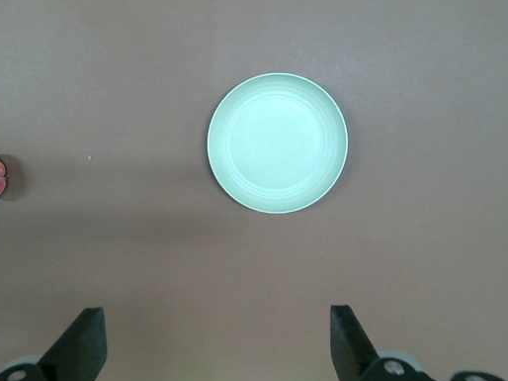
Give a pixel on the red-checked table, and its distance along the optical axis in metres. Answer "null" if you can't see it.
null
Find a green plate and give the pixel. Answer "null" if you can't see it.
column 277, row 142
